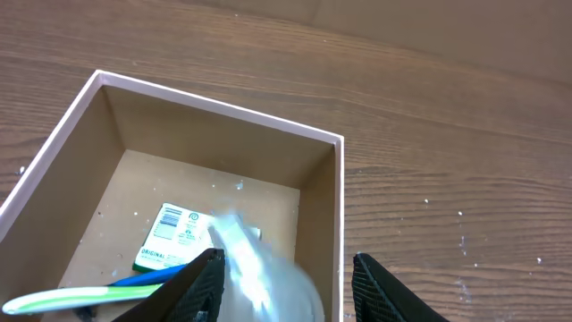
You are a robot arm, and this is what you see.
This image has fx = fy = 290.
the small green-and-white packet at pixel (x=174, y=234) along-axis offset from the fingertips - 10.8 centimetres
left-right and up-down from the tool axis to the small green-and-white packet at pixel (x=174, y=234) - left 8.7 centimetres / down 7.9 centimetres
